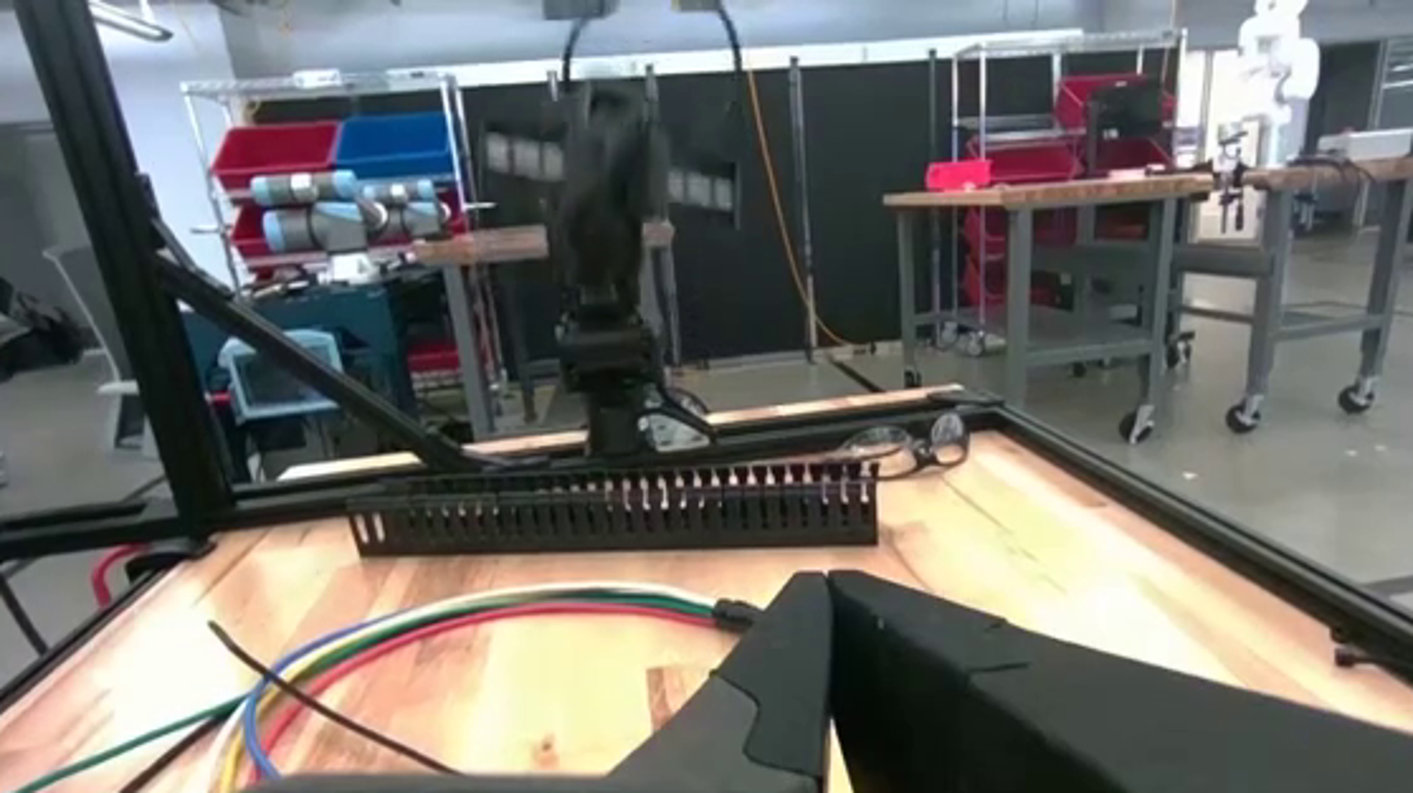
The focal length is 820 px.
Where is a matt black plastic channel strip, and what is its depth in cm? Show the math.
Location: (778, 505)
Edge pixels: (350, 514), (874, 502)
Size in pixels = √((874 − 350)² + (514 − 502)²) = 524 px
Actual size ≈ 40.3 cm
Depth = focal length × actual size / size in pixels = 820 × 40.3 / 524 = 63.1 cm
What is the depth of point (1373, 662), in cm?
39.7
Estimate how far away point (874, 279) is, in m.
4.87
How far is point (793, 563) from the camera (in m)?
0.56
